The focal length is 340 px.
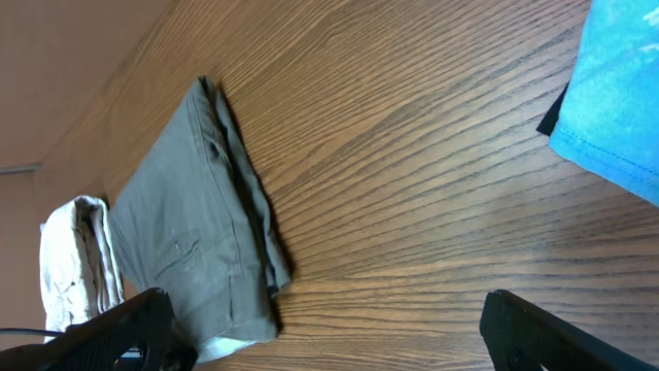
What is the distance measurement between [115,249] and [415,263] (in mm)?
513

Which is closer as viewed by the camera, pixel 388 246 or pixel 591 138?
pixel 591 138

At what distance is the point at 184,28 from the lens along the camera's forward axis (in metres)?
0.412

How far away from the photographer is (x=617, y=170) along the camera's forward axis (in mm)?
180

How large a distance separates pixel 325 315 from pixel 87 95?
1.859 ft

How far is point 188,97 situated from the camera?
14.77 inches

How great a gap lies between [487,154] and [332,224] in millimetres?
141

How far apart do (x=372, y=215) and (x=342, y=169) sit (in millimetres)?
48

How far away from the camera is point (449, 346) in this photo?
0.807 ft

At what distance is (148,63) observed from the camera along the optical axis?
18.41 inches

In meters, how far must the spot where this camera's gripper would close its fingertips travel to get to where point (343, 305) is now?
0.218

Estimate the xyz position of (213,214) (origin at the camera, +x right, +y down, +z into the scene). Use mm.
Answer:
(-126, 34, 371)

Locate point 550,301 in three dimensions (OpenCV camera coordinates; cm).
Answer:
(14.0, 7.3, 20.6)

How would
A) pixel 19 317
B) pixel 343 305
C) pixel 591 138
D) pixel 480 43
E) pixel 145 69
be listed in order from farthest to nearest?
pixel 19 317, pixel 145 69, pixel 343 305, pixel 480 43, pixel 591 138

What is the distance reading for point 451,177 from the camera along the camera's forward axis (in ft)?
0.776

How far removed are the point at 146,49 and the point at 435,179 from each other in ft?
1.454

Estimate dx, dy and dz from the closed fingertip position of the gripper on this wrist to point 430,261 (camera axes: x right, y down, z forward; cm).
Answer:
(7.8, 2.3, 15.5)

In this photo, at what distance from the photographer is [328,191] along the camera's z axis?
0.984 ft

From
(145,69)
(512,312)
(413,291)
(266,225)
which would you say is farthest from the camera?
(145,69)

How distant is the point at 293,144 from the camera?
32.1cm

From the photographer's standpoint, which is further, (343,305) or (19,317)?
(19,317)

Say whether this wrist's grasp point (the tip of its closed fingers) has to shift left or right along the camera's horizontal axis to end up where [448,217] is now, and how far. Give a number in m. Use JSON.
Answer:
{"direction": "right", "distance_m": 0.088}

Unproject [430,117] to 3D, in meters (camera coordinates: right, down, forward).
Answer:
(0.076, -0.048, 0.242)

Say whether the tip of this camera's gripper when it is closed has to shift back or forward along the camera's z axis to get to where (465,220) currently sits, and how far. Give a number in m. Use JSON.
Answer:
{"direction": "forward", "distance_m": 0.138}

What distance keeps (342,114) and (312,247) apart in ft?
0.413

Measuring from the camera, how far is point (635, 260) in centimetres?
18.2
